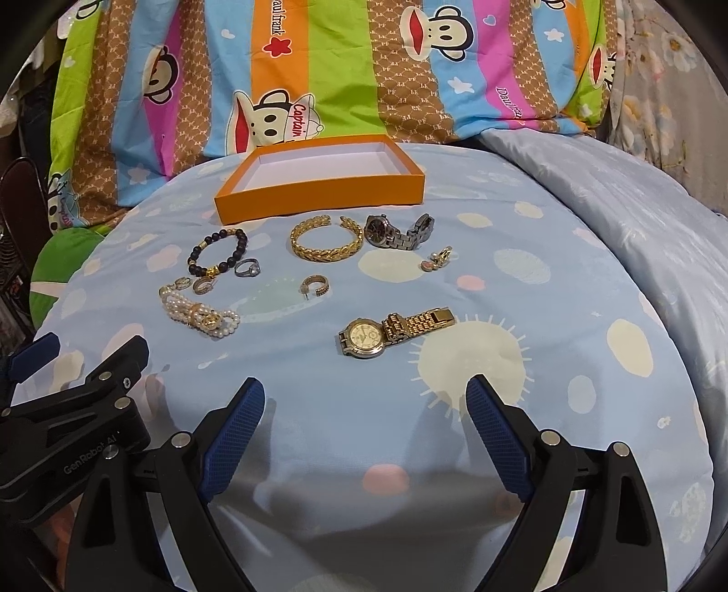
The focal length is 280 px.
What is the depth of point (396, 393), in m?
0.133
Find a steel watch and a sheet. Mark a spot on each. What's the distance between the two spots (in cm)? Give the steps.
Steel watch: pixel (398, 232), depth ≈ 21.0 cm
Sheet: pixel (569, 296), depth ≈ 17.4 cm
Gap across the image ≈ 13.8 cm
Depth gap = 21.0 - 17.4 = 3.6 cm
Distance = sqrt(gap across the image^2 + depth gap^2) = sqrt(13.8^2 + 3.6^2) = 14.3 cm
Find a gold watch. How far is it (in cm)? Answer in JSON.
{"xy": [391, 333], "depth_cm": 15.0}
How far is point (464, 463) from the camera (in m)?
0.107
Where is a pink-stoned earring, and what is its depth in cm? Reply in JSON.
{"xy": [437, 260], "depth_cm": 20.1}
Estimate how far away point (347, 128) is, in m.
0.515
